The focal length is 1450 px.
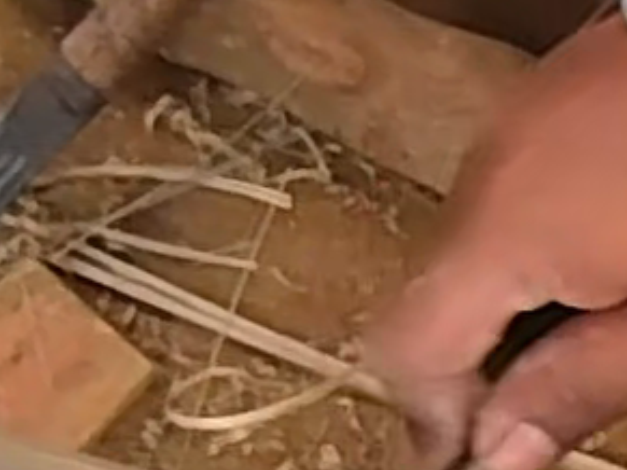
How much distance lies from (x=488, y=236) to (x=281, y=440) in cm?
40.9

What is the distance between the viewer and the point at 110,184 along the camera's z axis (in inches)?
28.47

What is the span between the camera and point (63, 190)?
720 millimetres

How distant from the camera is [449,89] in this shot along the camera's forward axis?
2.140ft

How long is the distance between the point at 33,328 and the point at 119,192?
87 mm

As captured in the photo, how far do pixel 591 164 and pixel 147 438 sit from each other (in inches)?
17.42

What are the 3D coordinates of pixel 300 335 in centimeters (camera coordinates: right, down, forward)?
(-0.6, 4.8, 70.5)

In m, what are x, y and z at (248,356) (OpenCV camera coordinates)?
(-0.031, 0.058, 0.700)

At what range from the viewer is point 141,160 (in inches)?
28.65

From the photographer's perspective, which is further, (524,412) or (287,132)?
(287,132)

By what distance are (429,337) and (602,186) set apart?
49mm

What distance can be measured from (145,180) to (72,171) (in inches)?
1.44

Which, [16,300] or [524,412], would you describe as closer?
[524,412]

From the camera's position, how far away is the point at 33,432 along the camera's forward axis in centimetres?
66.4

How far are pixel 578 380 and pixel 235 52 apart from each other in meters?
0.39

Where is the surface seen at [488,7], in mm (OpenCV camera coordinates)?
(91, -118, 741)

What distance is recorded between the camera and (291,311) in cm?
70.9

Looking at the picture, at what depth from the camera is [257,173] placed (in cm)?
72.4

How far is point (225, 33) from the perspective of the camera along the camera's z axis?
0.67 metres

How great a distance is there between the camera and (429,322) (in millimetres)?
304

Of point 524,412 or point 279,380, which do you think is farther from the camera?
point 279,380
